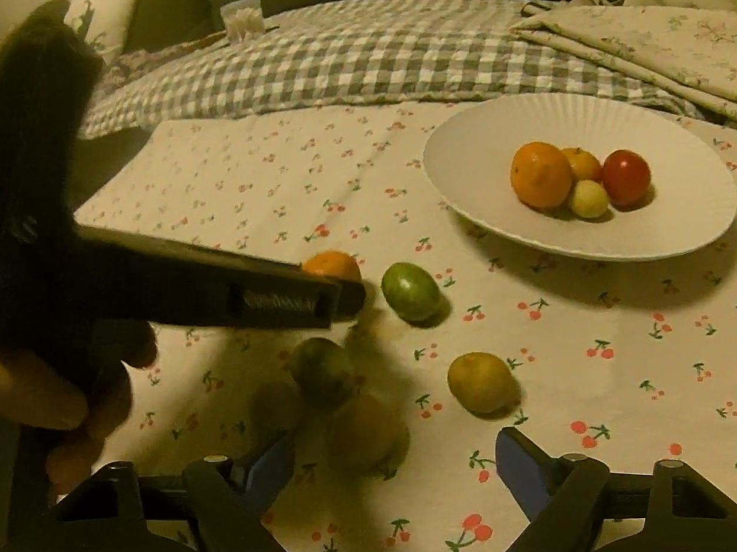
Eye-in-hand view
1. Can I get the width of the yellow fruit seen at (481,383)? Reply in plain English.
The physical width of the yellow fruit seen at (481,383) comes out to 3 cm.
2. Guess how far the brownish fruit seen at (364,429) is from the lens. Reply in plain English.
The estimated depth of the brownish fruit seen at (364,429) from the camera is 17 cm.
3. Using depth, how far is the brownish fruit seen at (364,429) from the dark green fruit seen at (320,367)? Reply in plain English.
Straight-line distance, the brownish fruit seen at (364,429) to the dark green fruit seen at (320,367): 4 cm.
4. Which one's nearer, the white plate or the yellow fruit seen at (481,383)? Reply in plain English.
Of the two, the white plate and the yellow fruit seen at (481,383), the one nearest the camera is the yellow fruit.
